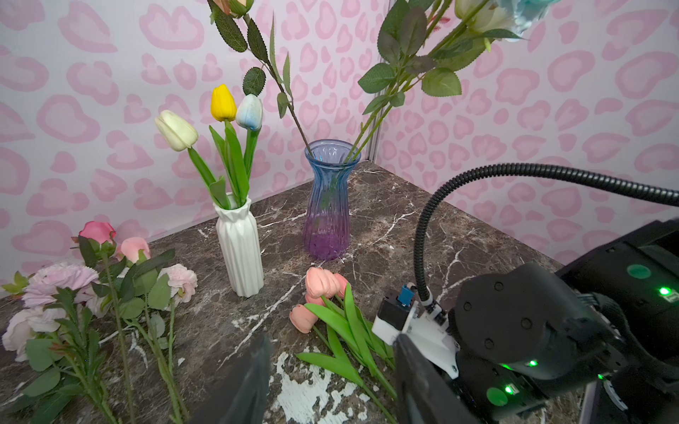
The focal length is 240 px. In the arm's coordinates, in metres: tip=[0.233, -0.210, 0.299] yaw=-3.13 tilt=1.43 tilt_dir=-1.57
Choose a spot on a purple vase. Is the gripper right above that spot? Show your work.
Purple vase: at (326, 225)
Spot straight below the gripper: below the picture
Error right in the picture ≈ 0.002 m
Error up in the picture ≈ 0.323 m
Picture right, in the arm's axes = (cos(yaw), sin(yaw)) = (cos(-3.13), sin(-3.13)) = (-1.000, -0.012)
Picture up, in the arm's axes = (-sin(yaw), cos(yaw)) = (0.012, -1.000)
Move = error right * picture right + error up * picture up = 0.002 * (-1.000, -0.012) + 0.323 * (0.012, -1.000) = (0.002, -0.323) m
Goal = tip + move = (0.233, -0.210) + (0.002, -0.323) = (0.235, -0.533) m
Length of the move = sqrt(0.002^2 + (-0.323)^2) = 0.323 m
Lined up (within 0.02 m)? 0.323 >= 0.02, so no
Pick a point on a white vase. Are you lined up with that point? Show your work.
White vase: at (237, 224)
Spot straight below the gripper: below the picture
Error right in the picture ≈ -0.133 m
Error up in the picture ≈ 0.231 m
Picture right, in the arm's axes = (cos(yaw), sin(yaw)) = (cos(-3.13), sin(-3.13)) = (-1.000, -0.012)
Picture up, in the arm's axes = (-sin(yaw), cos(yaw)) = (0.012, -1.000)
Move = error right * picture right + error up * picture up = -0.133 * (-1.000, -0.012) + 0.231 * (0.012, -1.000) = (0.136, -0.229) m
Goal = tip + move = (0.233, -0.210) + (0.136, -0.229) = (0.369, -0.439) m
Length of the move = sqrt(0.136^2 + (-0.229)^2) = 0.266 m
Lined up (within 0.02 m)? 0.266 >= 0.02, so no
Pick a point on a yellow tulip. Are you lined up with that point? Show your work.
Yellow tulip: at (222, 108)
Spot straight below the gripper: below the picture
Error right in the picture ≈ -0.149 m
Error up in the picture ≈ 0.288 m
Picture right, in the arm's axes = (cos(yaw), sin(yaw)) = (cos(-3.13), sin(-3.13)) = (-1.000, -0.012)
Picture up, in the arm's axes = (-sin(yaw), cos(yaw)) = (0.012, -1.000)
Move = error right * picture right + error up * picture up = -0.149 * (-1.000, -0.012) + 0.288 * (0.012, -1.000) = (0.152, -0.286) m
Goal = tip + move = (0.233, -0.210) + (0.152, -0.286) = (0.385, -0.496) m
Length of the move = sqrt(0.152^2 + (-0.286)^2) = 0.324 m
Lined up (within 0.02 m)? 0.324 >= 0.02, so no
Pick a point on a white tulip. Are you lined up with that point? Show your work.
White tulip: at (180, 134)
Spot straight below the gripper: below the picture
Error right in the picture ≈ -0.172 m
Error up in the picture ≈ 0.218 m
Picture right, in the arm's axes = (cos(yaw), sin(yaw)) = (cos(-3.13), sin(-3.13)) = (-1.000, -0.012)
Picture up, in the arm's axes = (-sin(yaw), cos(yaw)) = (0.012, -1.000)
Move = error right * picture right + error up * picture up = -0.172 * (-1.000, -0.012) + 0.218 * (0.012, -1.000) = (0.175, -0.216) m
Goal = tip + move = (0.233, -0.210) + (0.175, -0.216) = (0.408, -0.426) m
Length of the move = sqrt(0.175^2 + (-0.216)^2) = 0.278 m
Lined up (within 0.02 m)? 0.278 >= 0.02, so no
